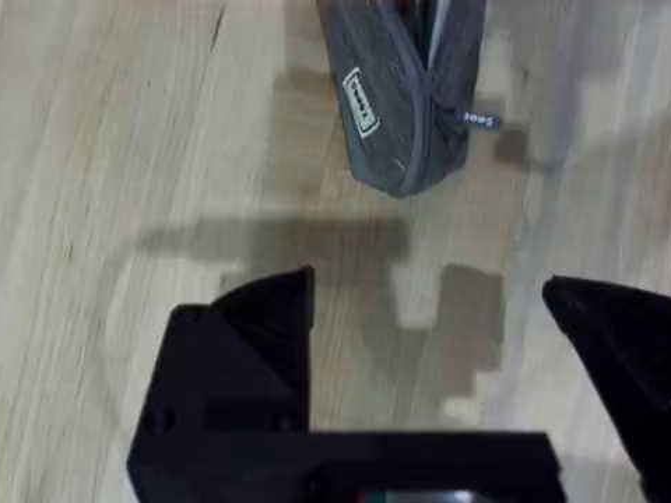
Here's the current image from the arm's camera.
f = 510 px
<question>What is the distance between the camera and the spot at pixel (x=213, y=452) (cm)? Answer in a sentence.</question>
<answer>That's 11.2 centimeters.</answer>
<question>The bag near (x=404, y=84) vs the spot at pixel (x=612, y=187): is the first one nearer the camera? Yes or no?</question>
<answer>Yes.</answer>
<question>How far from the camera would you say the spot at pixel (x=129, y=281) is (cm)? Tell me briefly.</question>
<answer>Roughly 32.6 centimeters from the viewpoint.</answer>
<question>distance camera the spot at pixel (x=631, y=264)
I need it in cm. Answer in a sentence.</question>
<answer>The camera is 35.8 centimeters from the spot at pixel (x=631, y=264).</answer>
